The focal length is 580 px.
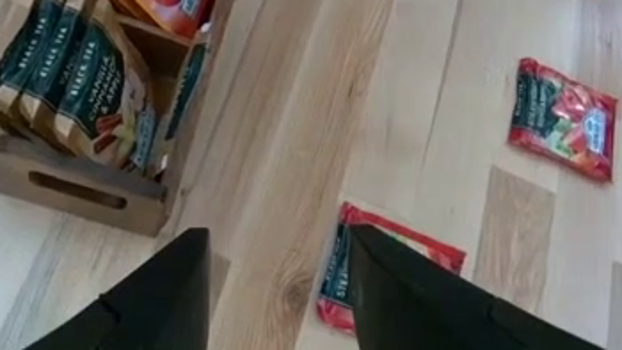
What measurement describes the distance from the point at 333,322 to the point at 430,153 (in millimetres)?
119

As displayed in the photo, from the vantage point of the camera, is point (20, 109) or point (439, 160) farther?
point (439, 160)

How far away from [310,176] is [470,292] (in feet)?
0.780

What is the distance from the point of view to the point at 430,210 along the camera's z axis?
1.113 feet

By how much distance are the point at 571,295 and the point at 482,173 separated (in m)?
0.085

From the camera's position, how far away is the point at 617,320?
364mm

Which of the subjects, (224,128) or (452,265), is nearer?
(224,128)

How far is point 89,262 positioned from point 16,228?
0.122ft

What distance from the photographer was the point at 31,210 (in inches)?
10.09

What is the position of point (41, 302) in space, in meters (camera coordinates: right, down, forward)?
(-0.121, 0.058, 0.247)

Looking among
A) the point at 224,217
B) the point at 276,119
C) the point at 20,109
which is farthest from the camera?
the point at 276,119

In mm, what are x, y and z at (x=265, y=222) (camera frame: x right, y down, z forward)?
(-24, 25, 300)

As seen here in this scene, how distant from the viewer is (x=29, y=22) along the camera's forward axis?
0.211 metres

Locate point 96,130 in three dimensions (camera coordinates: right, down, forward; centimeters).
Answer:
(-8.5, -1.8, 22.0)

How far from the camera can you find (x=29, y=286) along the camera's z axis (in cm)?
24.7

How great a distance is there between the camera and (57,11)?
21.8 cm

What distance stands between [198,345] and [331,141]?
248 mm

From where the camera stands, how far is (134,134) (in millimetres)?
246

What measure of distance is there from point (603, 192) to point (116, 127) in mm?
310

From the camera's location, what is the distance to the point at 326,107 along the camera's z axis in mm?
335

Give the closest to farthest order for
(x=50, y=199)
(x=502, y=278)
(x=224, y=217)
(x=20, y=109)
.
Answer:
(x=20, y=109) → (x=50, y=199) → (x=224, y=217) → (x=502, y=278)

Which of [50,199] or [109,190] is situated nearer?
[109,190]

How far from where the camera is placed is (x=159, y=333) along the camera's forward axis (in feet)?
0.212
